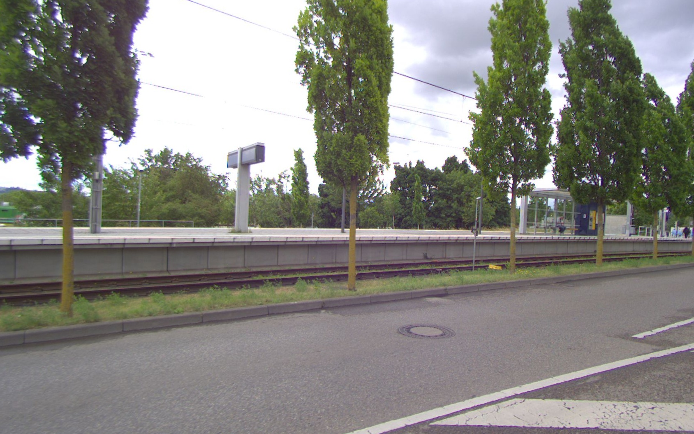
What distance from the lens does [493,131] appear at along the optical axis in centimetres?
1222

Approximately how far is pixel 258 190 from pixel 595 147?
68.0ft

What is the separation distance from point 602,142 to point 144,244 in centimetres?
1553

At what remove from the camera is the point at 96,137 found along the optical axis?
6.10 metres

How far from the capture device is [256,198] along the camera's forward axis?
28.7 metres

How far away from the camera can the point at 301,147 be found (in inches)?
1309

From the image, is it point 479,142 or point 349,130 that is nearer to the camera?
point 349,130

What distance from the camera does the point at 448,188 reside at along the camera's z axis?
170ft

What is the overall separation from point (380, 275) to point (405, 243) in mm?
4904

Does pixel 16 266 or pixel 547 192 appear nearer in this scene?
pixel 16 266

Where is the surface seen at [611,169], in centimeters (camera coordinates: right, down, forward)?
(953, -164, 1443)

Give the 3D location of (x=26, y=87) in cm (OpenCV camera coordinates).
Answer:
(-454, -176, 587)

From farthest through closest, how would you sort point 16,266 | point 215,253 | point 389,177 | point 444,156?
point 444,156
point 389,177
point 215,253
point 16,266

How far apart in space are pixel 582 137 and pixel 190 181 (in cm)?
4271

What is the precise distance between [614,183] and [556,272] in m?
5.97

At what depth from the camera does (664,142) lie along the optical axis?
18.1 m

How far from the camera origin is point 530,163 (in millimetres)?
11688

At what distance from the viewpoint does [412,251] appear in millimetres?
17939

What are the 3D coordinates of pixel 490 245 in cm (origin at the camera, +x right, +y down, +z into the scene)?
(745, 145, 2085)

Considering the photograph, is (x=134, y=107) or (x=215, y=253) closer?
(x=134, y=107)

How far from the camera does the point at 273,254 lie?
14.3 m

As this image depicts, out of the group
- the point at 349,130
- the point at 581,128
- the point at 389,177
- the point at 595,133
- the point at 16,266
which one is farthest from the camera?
the point at 389,177

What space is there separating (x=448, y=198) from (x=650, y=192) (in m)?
33.9
